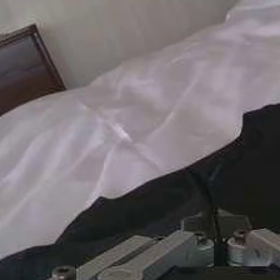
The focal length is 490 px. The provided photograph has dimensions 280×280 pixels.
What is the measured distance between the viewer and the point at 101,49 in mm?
3481

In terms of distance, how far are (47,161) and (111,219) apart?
331 mm

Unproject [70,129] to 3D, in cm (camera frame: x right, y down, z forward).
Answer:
(-11.3, -1.8, 83.0)

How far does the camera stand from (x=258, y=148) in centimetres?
43.0

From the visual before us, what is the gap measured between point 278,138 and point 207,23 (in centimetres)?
334.8

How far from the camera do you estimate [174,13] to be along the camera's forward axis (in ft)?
11.710

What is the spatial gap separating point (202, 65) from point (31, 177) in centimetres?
38.8

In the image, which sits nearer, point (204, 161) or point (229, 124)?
point (204, 161)

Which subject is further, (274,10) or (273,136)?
(274,10)

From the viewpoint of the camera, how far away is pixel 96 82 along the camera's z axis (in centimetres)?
130.8

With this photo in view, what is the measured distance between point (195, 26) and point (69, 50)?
94.7 cm

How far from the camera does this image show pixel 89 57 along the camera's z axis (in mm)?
3471

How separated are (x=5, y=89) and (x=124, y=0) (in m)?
1.114

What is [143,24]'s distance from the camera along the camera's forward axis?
3.528 m

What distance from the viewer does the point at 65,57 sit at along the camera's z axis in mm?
3429

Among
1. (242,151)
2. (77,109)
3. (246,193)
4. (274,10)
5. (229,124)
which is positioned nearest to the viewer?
(246,193)

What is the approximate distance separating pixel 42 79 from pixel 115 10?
2.837 feet

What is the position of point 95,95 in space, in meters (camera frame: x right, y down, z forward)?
(-0.097, -0.100, 1.106)

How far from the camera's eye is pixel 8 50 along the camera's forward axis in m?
2.866

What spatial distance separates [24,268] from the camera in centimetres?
37.2

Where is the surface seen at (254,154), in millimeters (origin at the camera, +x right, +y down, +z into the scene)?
(99, 12, 422)

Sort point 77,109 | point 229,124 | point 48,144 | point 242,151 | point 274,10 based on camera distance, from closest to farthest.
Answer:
point 242,151
point 229,124
point 48,144
point 77,109
point 274,10

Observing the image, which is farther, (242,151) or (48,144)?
(48,144)
